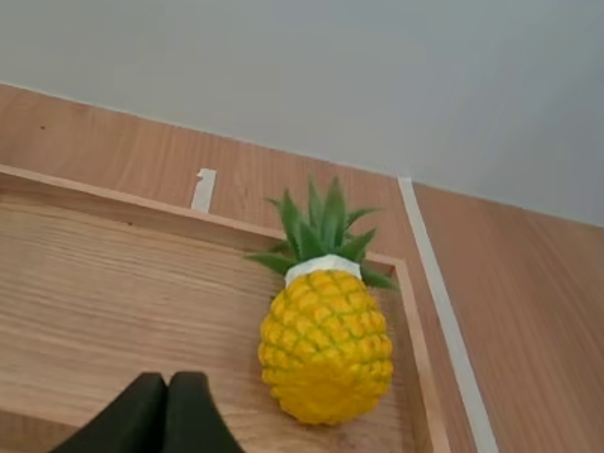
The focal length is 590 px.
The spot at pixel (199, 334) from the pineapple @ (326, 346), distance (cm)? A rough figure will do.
8 centimetres.
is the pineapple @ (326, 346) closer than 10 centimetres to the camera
No.
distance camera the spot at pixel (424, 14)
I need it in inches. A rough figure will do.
17 inches.
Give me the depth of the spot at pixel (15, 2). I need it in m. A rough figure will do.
0.42 metres.
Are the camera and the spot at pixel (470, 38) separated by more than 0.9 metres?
No.
